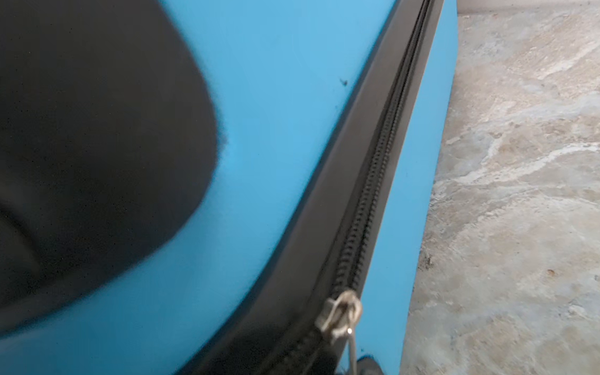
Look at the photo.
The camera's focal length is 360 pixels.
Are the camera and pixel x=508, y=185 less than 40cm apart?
yes

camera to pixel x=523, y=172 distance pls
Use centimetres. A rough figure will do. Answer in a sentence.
That's 22cm.

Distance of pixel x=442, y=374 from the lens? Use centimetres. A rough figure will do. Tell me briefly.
Estimated at 17cm.

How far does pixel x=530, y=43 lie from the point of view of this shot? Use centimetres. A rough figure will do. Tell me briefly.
29cm from the camera.

